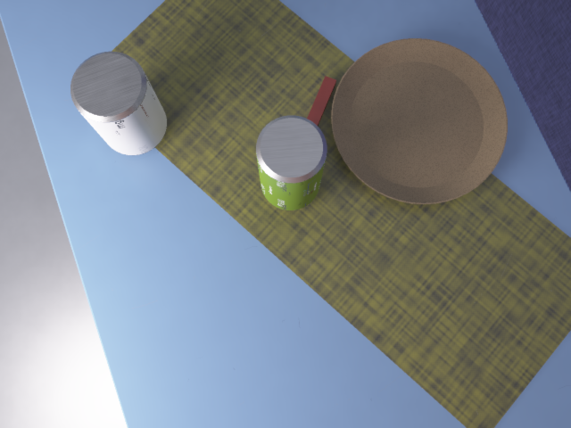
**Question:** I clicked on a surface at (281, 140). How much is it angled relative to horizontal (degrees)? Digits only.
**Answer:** 0

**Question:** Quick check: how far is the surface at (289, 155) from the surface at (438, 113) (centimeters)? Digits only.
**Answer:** 22.7

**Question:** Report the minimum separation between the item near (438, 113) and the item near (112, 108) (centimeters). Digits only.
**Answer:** 18.6

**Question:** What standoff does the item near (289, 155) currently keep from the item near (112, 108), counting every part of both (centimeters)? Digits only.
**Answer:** 12.0

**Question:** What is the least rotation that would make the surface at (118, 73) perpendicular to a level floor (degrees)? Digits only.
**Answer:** 90

